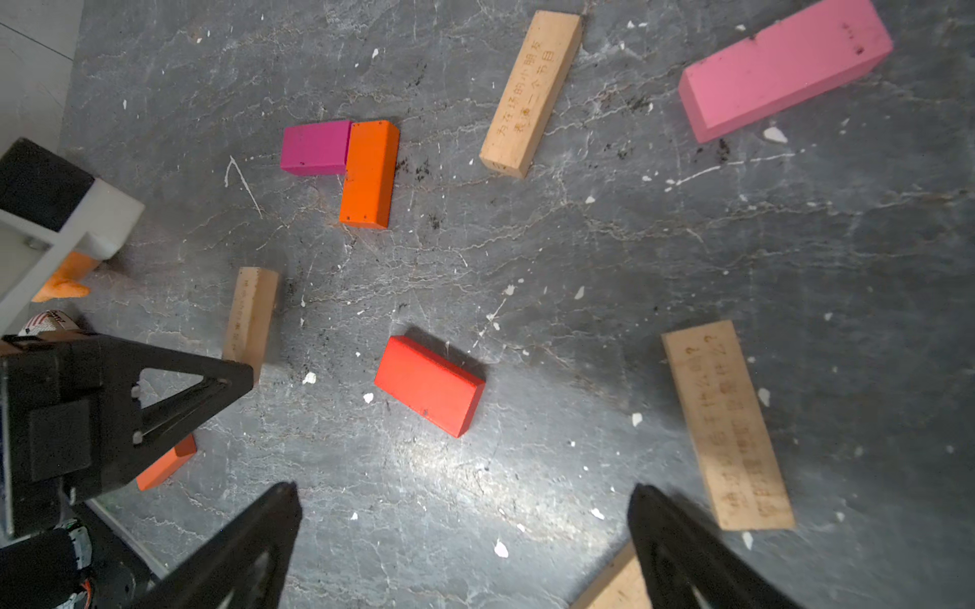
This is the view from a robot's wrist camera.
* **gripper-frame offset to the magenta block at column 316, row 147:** Left 10.5 centimeters / up 7.4 centimeters / forward 18.7 centimeters
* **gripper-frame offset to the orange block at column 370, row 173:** Left 6.4 centimeters / up 6.1 centimeters / forward 16.1 centimeters
